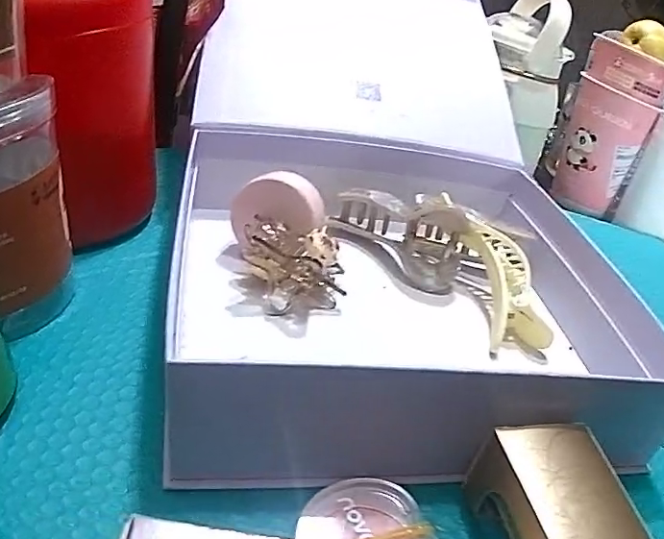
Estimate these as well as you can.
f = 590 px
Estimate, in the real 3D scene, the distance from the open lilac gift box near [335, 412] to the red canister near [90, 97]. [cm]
About 21.5 cm
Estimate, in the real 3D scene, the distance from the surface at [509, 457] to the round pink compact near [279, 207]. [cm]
About 18.5 cm
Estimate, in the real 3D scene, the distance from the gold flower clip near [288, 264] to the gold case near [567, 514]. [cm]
About 18.1 cm
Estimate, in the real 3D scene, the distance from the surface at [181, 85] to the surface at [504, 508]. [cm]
About 38.2 cm
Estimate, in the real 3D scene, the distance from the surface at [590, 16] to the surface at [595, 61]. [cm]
About 272.6 cm
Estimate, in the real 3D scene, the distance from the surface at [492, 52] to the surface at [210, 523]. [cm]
About 41.7 cm
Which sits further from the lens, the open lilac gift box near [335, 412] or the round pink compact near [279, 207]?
The round pink compact
